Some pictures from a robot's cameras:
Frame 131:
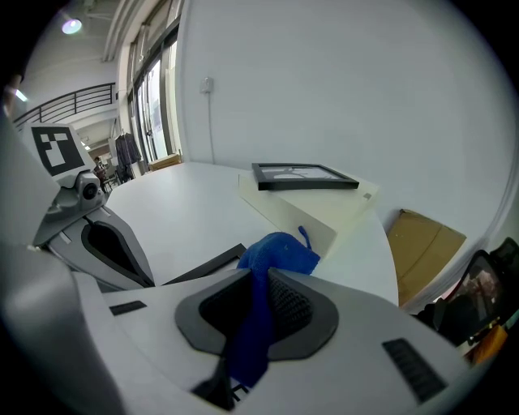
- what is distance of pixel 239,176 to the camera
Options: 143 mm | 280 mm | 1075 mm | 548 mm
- 280 mm
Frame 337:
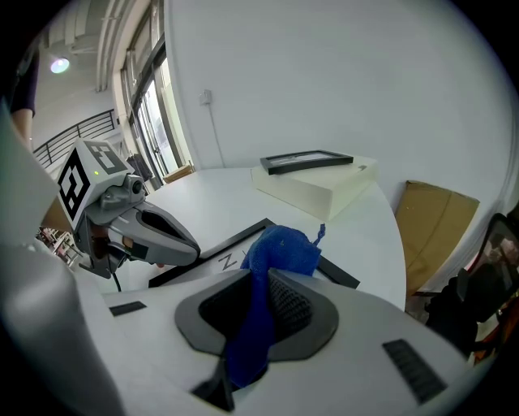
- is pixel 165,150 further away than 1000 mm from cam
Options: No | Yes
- Yes
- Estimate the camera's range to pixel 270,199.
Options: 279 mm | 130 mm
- 279 mm
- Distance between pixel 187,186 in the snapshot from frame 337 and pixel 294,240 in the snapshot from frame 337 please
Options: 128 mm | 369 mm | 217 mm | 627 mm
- 627 mm
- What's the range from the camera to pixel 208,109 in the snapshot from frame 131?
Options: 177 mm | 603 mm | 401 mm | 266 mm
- 603 mm
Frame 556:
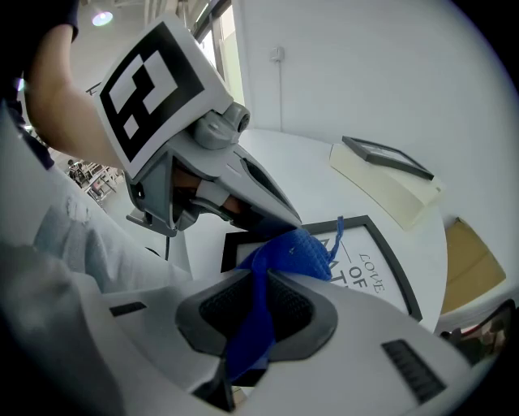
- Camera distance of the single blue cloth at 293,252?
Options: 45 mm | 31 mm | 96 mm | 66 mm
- 96 mm
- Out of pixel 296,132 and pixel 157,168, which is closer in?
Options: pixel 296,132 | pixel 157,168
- pixel 157,168
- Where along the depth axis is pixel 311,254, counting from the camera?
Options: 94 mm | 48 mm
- 94 mm
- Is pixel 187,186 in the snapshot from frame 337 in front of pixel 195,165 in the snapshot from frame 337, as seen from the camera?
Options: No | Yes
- Yes
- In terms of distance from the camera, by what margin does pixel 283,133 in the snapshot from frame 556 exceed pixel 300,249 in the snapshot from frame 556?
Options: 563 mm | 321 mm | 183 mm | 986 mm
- 563 mm
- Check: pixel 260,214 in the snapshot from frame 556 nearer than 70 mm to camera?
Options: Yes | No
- No
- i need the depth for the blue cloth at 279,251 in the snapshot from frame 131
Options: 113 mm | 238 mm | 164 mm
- 113 mm
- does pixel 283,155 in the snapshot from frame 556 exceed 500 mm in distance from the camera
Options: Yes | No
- No
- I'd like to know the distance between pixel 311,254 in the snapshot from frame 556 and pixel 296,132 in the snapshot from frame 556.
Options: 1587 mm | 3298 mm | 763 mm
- 763 mm
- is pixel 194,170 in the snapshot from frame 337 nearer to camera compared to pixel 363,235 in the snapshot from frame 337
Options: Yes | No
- No
